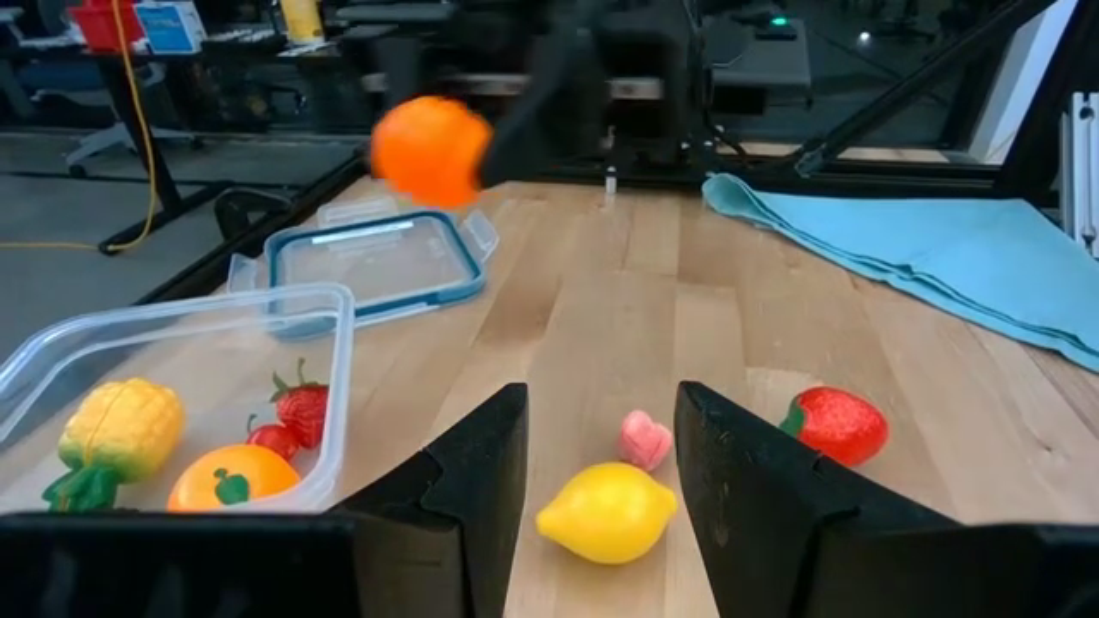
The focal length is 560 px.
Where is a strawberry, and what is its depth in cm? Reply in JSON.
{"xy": [833, 419], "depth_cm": 27.6}
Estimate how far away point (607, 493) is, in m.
0.242
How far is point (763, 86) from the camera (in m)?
0.836
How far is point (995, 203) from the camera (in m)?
0.542
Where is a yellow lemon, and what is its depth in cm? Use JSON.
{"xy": [608, 514], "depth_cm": 23.8}
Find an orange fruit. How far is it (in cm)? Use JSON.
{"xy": [430, 139], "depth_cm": 22.3}
